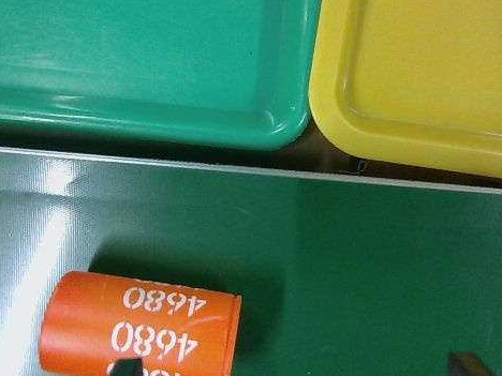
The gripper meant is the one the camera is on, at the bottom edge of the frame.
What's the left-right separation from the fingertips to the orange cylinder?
Left: 0.076 m.
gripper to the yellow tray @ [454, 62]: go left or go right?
Right.
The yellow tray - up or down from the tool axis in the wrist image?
Up.
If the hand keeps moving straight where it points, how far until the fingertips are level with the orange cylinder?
0.051 m.
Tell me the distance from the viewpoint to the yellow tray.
0.292 m.
